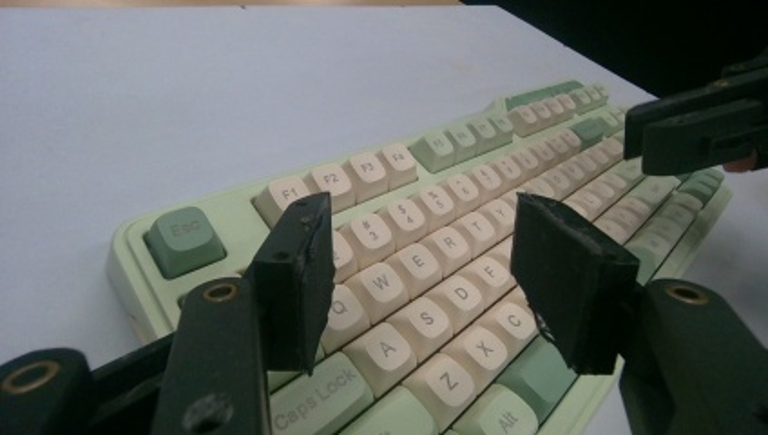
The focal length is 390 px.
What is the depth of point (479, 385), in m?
0.122
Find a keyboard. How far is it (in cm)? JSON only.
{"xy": [439, 365], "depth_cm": 12.1}
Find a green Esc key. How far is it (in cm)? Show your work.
Pixel: (182, 240)
Edges: (153, 256), (211, 227)
Size in pixels = sqrt((211 - 153)**2 + (256 - 227)**2) = 65 px
Physical size ~ 2.0 cm
Depth = focal length * physical size / size in pixels = 390 * 2.0 / 65 = 12.0 cm
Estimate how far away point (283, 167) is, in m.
0.211
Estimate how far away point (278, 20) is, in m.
0.339
